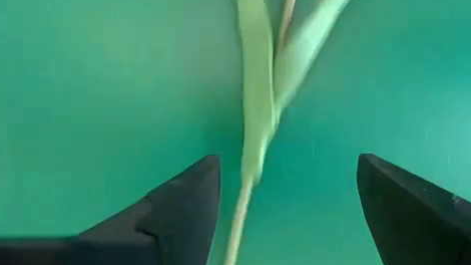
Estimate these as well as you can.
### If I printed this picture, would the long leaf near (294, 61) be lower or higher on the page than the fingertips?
higher

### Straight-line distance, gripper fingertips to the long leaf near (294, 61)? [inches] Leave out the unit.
2.1

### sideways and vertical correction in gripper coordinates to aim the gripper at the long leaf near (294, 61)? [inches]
right by 0.1, up by 1.0

